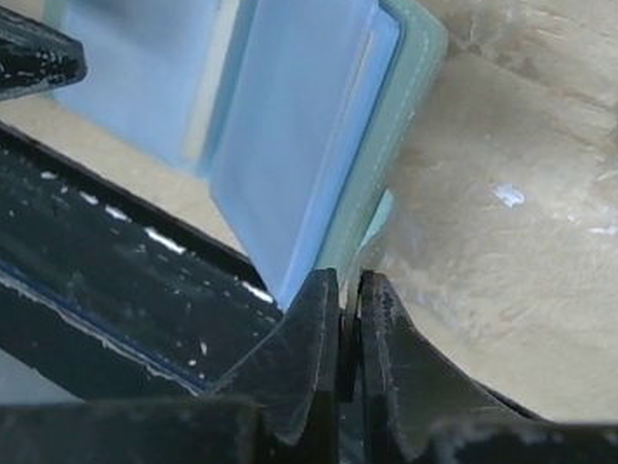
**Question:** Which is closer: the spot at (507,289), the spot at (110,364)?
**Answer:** The spot at (507,289)

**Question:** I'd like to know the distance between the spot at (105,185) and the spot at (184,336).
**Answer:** 7.0 centimeters

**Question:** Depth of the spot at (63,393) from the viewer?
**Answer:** 34.0 centimeters

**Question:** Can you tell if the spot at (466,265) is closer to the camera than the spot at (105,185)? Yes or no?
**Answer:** Yes

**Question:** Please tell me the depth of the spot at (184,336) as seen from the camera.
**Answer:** 29.0 centimeters

